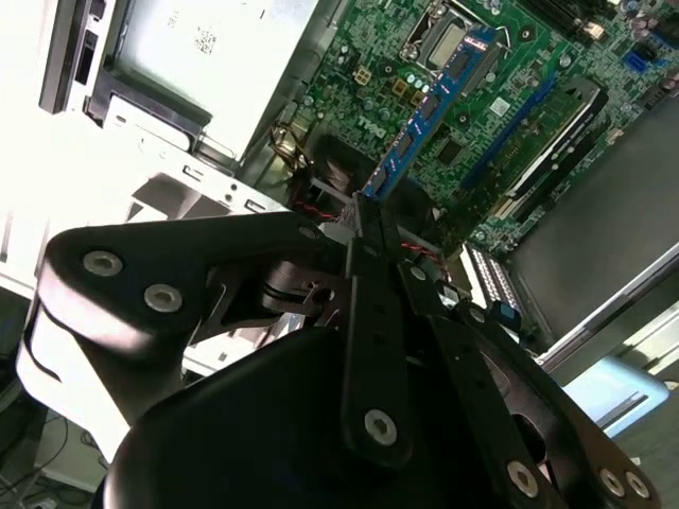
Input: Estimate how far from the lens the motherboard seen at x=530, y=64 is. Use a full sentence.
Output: The motherboard seen at x=530, y=64 has a depth from the camera of 327mm.
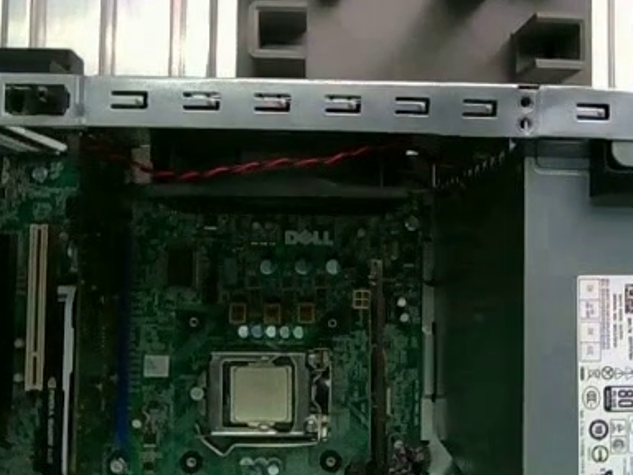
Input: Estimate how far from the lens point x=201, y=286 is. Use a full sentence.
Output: Point x=201, y=286 has a depth from the camera of 358mm.
